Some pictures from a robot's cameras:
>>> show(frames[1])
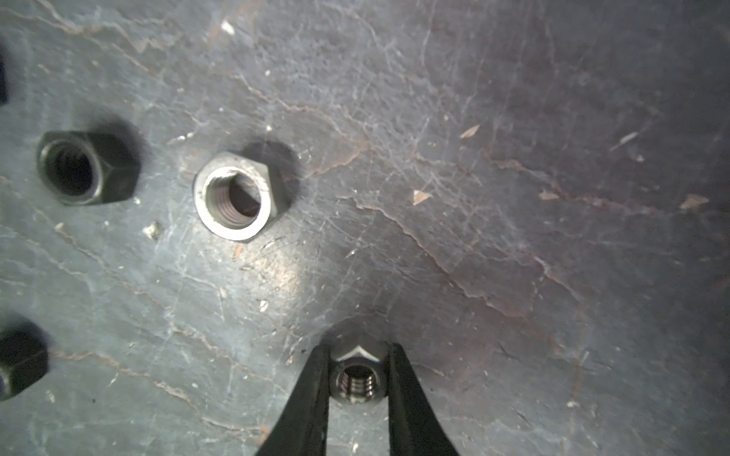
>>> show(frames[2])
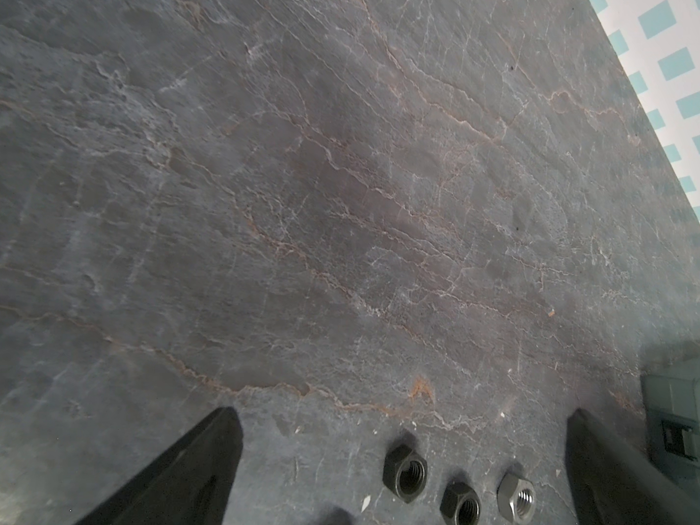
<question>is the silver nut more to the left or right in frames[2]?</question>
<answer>Right.</answer>
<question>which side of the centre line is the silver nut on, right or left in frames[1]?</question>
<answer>Left.</answer>
